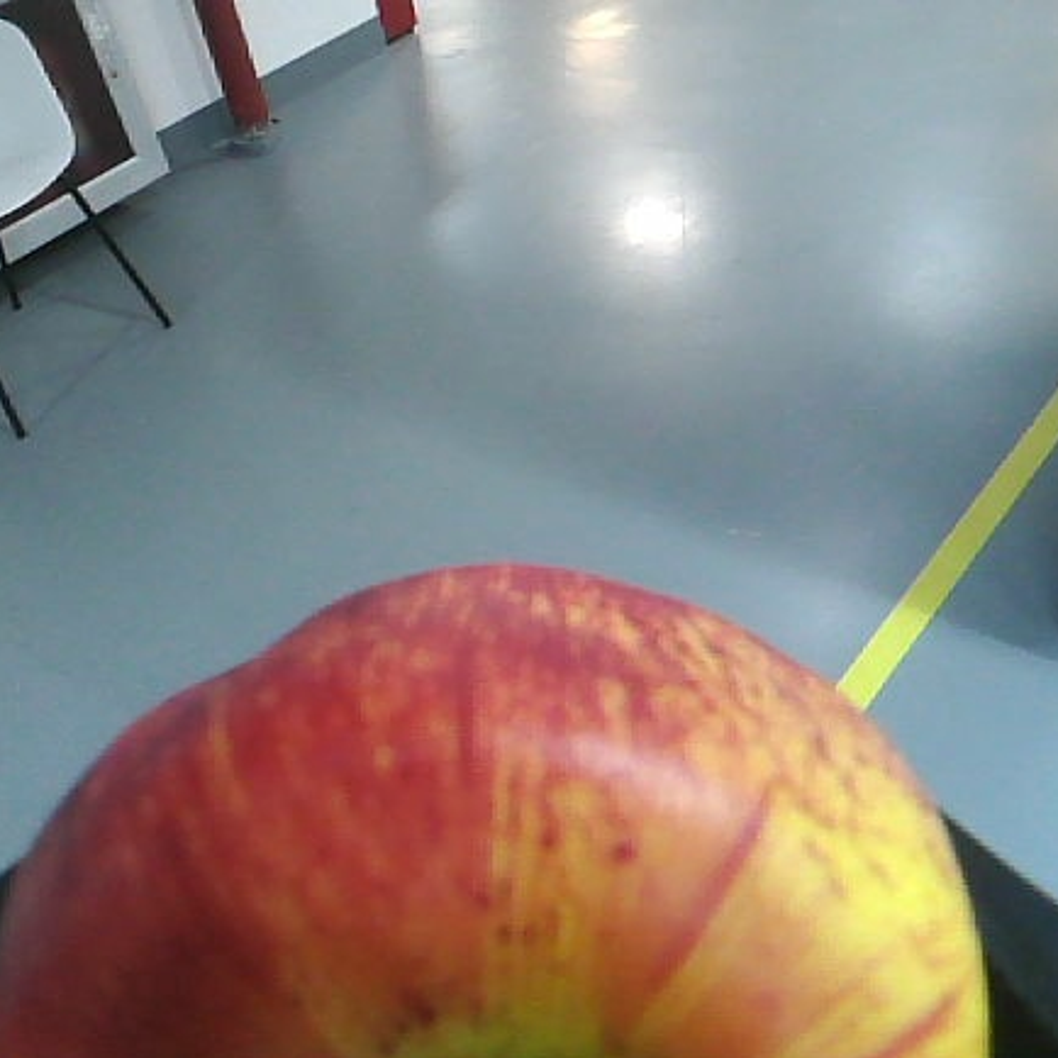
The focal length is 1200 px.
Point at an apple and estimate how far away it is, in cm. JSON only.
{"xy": [522, 871], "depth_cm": 7.3}
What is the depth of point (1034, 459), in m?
1.999
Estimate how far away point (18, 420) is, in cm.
266.0
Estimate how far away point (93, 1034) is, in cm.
7.6
